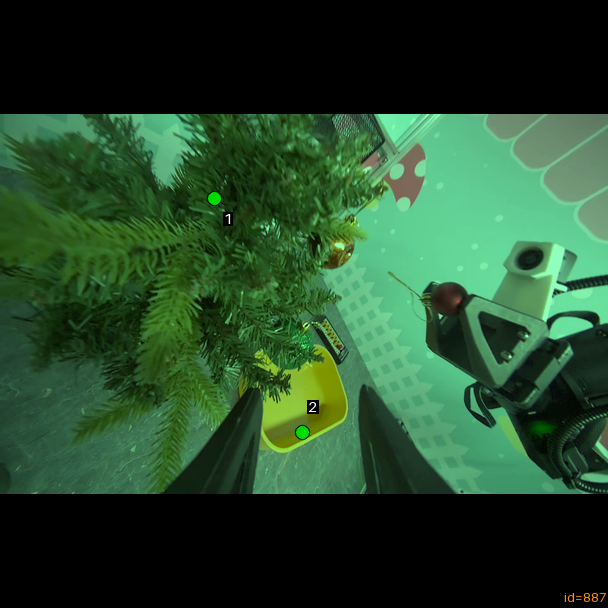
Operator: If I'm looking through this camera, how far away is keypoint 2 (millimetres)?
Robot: About 417 millimetres
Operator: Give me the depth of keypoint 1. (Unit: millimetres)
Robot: About 151 millimetres
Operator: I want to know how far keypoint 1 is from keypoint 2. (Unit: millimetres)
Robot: About 415 millimetres
